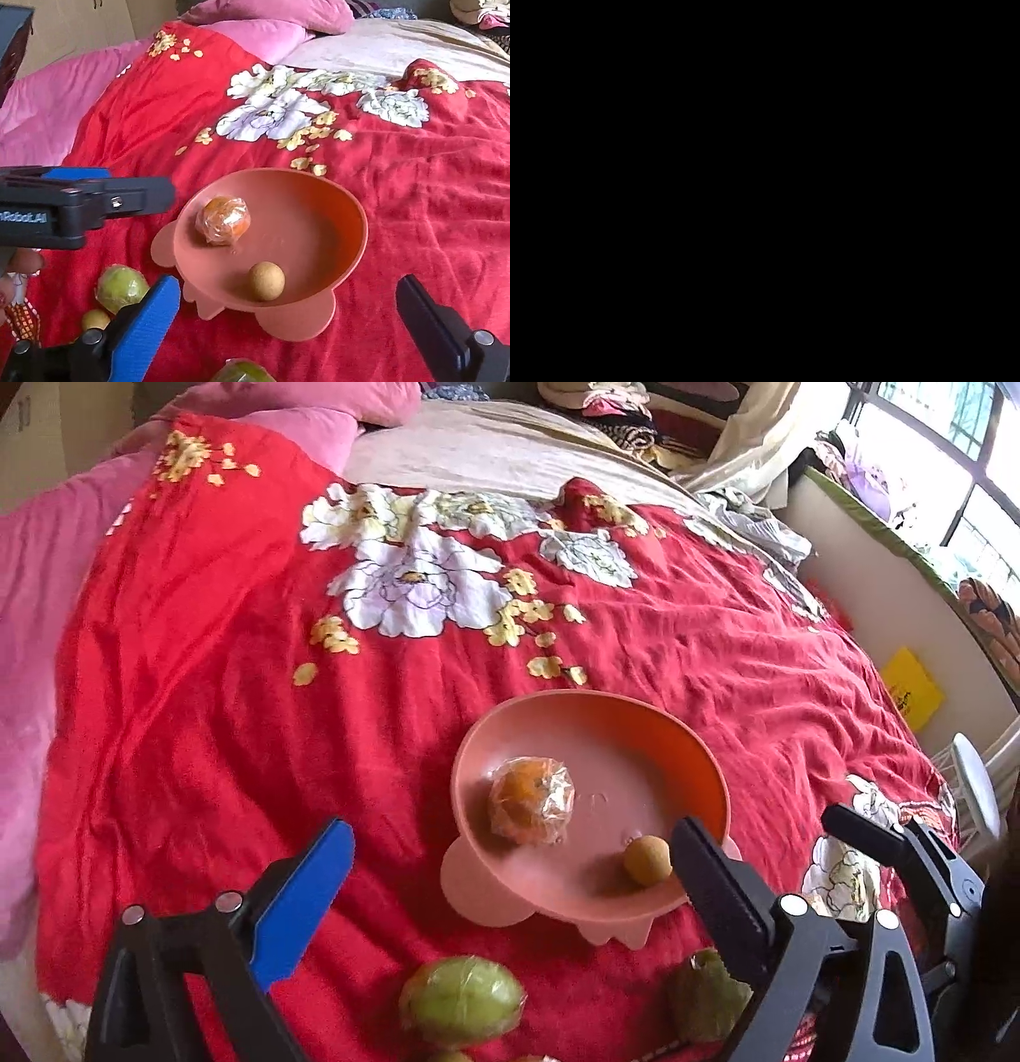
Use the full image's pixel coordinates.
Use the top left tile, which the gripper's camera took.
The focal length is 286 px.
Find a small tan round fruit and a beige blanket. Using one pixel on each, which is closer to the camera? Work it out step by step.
Small tan round fruit: pixel (266, 280), depth ≈ 17.9 cm
Beige blanket: pixel (384, 47), depth ≈ 74.1 cm
Comparison: 17.9 < 74.1
Closer: small tan round fruit
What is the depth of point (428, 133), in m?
0.31
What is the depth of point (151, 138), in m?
0.40
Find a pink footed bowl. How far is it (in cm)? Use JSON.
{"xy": [319, 219], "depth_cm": 23.0}
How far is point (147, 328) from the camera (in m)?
0.08
